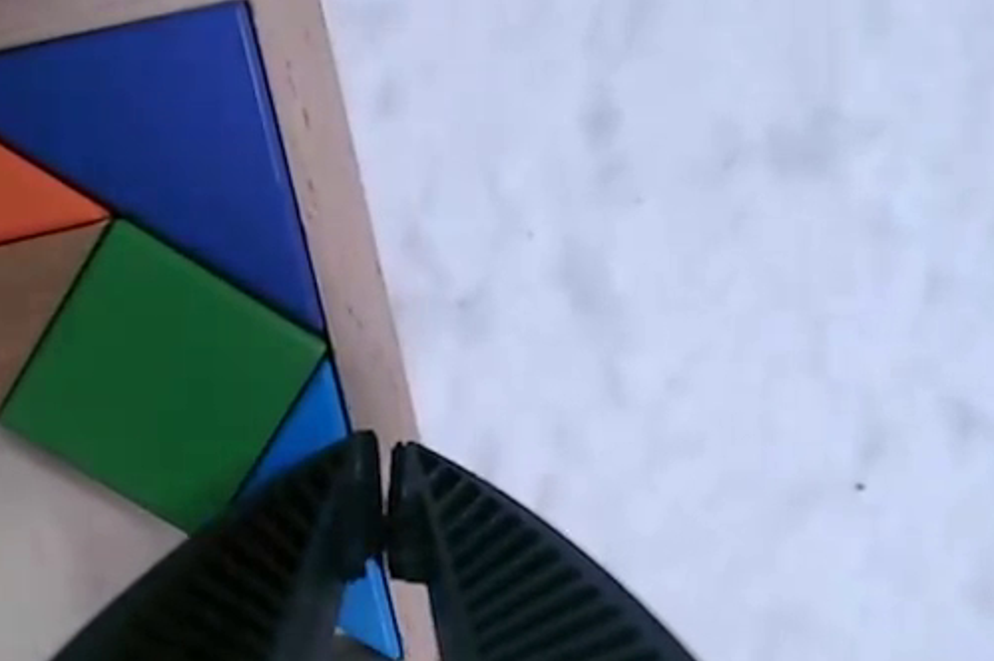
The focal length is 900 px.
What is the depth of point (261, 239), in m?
0.14
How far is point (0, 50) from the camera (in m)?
0.13
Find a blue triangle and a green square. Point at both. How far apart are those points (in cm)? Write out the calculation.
Blue triangle: pixel (148, 116), depth ≈ 13.2 cm
Green square: pixel (162, 377), depth ≈ 13.7 cm
Difference in the image plane ≈ 3.8 cm
Depth difference = 13.7 - 13.2 = 0.5 cm
Straight-line distance = sqrt(difference in the image plane^2 + depth difference^2) = sqrt(3.8^2 + 0.5^2) = 3.8 cm
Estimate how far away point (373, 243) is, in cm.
13.9
